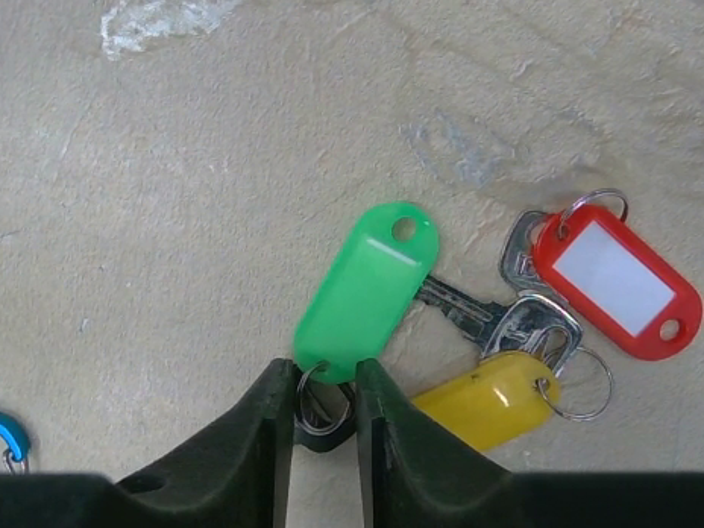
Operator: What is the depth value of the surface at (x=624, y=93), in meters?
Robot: 0.143 m.
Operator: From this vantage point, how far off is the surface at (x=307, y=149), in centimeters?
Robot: 14.5 cm.
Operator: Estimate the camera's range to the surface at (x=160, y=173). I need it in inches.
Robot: 5.7 in.
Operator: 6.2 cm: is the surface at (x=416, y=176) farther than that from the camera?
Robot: Yes.
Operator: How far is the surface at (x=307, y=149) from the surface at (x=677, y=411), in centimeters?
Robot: 11.7 cm.
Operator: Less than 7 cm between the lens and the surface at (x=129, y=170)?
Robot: No.
